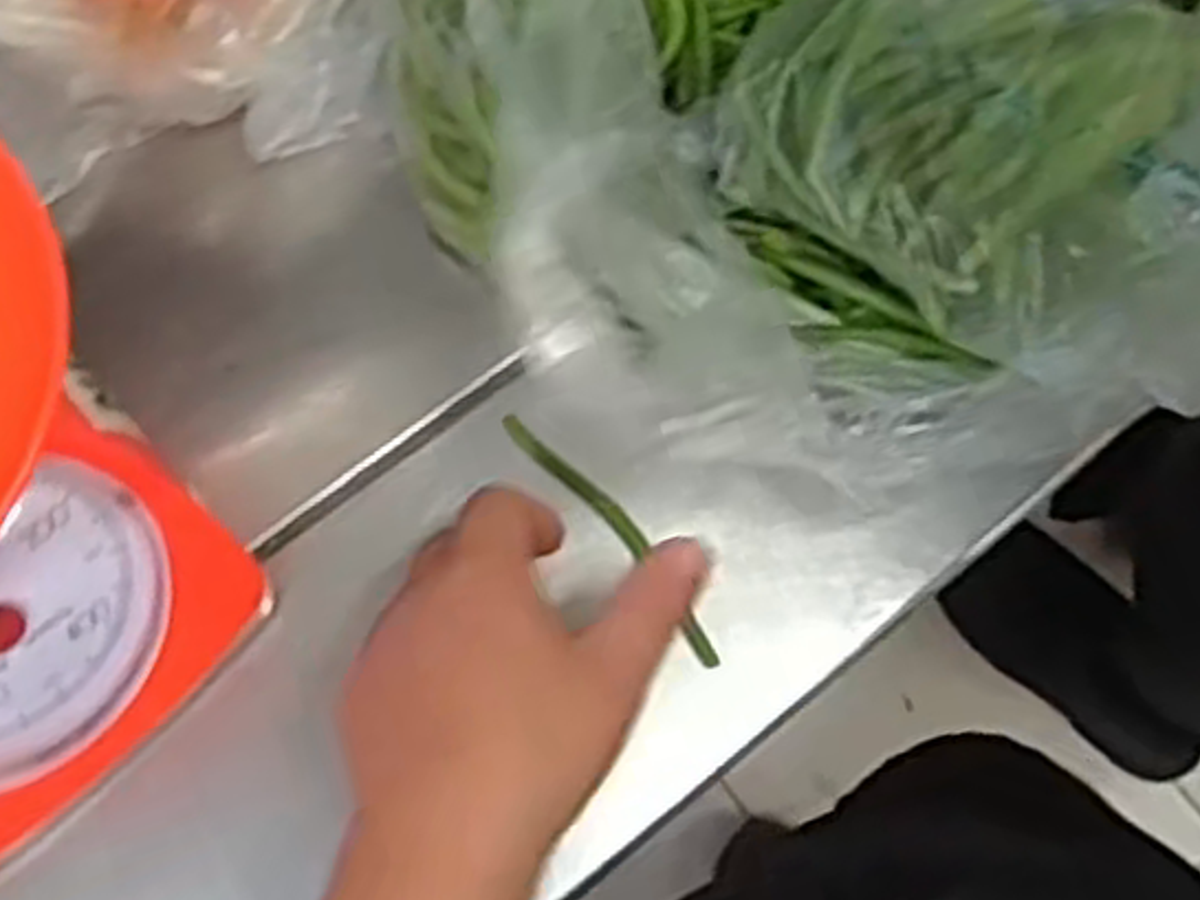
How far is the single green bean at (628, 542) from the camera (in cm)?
47.4
